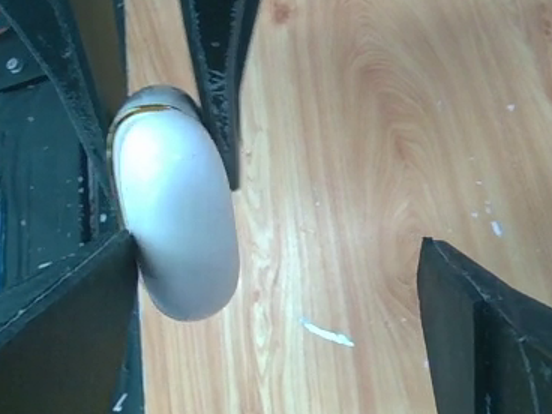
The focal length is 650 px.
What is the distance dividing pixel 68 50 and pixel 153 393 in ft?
0.898

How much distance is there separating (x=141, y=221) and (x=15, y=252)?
0.325 meters

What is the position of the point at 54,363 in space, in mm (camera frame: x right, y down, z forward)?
(-34, 24, 103)

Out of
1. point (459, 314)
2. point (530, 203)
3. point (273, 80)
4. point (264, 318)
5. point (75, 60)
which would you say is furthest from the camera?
point (273, 80)

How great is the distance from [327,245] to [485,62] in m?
0.140

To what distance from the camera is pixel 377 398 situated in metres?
0.333

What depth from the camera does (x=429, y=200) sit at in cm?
35.3

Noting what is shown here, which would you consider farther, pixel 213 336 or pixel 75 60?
pixel 213 336

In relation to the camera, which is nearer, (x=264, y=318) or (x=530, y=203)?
(x=530, y=203)

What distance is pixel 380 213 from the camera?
361 millimetres

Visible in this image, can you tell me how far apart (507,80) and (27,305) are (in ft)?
1.044

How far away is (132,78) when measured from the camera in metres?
0.446

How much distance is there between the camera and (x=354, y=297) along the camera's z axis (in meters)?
0.351

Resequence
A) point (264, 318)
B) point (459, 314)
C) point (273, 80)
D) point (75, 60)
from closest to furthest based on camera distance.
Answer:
point (459, 314) < point (75, 60) < point (264, 318) < point (273, 80)

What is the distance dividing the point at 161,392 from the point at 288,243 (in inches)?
4.35

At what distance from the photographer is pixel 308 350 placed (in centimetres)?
35.2

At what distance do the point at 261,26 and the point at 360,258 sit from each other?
17.2 centimetres

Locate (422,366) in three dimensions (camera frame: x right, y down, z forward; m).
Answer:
(0.075, 0.081, 0.330)

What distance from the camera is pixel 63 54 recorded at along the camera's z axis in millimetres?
141

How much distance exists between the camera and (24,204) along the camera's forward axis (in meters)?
0.442

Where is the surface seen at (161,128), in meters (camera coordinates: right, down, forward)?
(-0.024, -0.017, 0.138)

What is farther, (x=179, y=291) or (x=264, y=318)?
(x=264, y=318)

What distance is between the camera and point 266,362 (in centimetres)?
35.8
